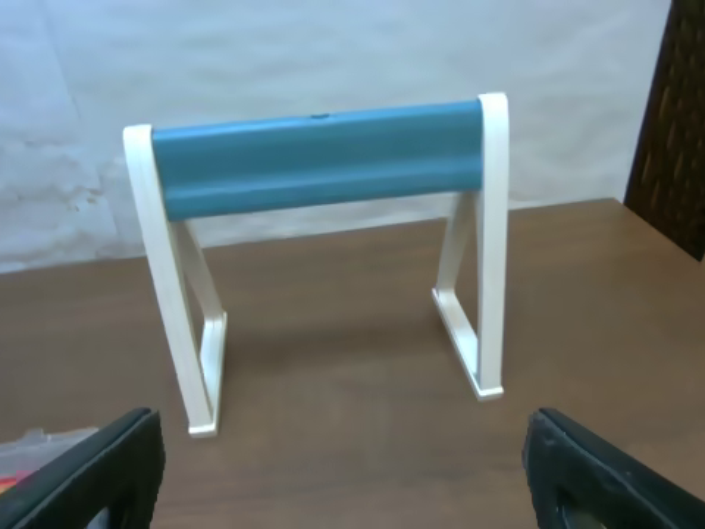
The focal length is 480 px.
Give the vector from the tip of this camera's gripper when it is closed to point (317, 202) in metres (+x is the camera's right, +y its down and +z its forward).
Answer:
(-0.027, -0.083, 0.299)

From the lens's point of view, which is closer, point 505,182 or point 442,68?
point 505,182

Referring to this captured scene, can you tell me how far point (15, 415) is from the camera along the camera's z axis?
488 mm

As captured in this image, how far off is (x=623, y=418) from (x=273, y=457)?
13.13 inches

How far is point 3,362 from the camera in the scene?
0.547 m

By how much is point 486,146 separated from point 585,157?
468 millimetres

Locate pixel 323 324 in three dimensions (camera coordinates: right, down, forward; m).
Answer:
(-0.035, 0.072, 0.583)

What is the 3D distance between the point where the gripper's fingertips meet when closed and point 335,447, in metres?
0.376

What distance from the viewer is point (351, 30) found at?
0.608 m

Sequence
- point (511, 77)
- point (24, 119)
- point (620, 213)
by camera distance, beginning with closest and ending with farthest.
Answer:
point (24, 119) → point (511, 77) → point (620, 213)

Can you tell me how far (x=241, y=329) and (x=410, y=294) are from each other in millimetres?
217

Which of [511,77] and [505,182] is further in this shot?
[511,77]

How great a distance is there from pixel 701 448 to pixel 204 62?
0.669 metres

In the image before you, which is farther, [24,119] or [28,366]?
[24,119]

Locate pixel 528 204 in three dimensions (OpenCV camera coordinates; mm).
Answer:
(287, -97, 794)

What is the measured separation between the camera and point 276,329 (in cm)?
57.9

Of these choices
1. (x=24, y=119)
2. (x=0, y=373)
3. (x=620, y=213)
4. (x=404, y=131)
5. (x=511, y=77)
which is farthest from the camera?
(x=620, y=213)

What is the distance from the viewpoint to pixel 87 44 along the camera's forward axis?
56.3cm

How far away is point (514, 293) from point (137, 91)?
541 mm

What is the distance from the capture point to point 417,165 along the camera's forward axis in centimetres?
39.6

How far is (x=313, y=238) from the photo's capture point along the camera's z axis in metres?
0.733

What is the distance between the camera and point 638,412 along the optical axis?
0.466 meters

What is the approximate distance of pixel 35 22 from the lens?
543mm

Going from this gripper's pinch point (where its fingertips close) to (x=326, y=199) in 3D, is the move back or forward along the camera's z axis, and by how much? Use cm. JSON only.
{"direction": "forward", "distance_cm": 29.8}

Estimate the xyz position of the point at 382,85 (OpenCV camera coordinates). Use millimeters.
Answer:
(40, -241, 651)

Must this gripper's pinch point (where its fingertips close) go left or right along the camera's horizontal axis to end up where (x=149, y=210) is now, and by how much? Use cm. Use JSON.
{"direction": "left", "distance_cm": 15.8}

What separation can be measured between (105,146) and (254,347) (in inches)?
13.30
